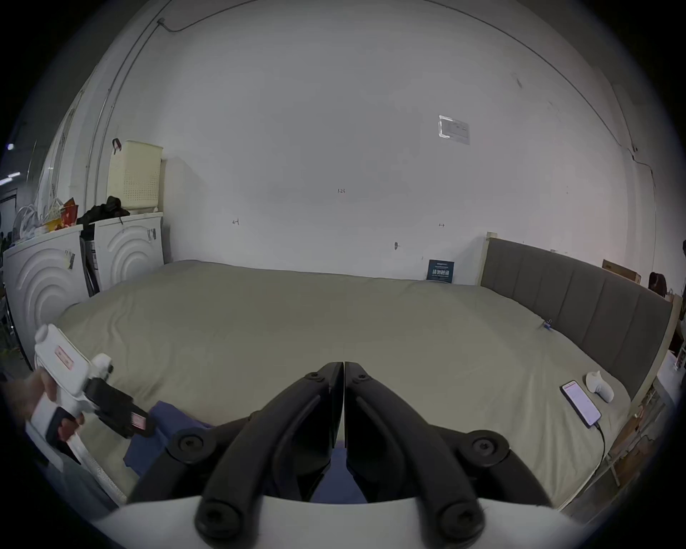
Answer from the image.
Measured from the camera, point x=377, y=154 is 99.9cm away.
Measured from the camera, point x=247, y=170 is 102.7cm away.
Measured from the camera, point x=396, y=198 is 106.2cm away.
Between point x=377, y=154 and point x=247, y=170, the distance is 76.5cm.
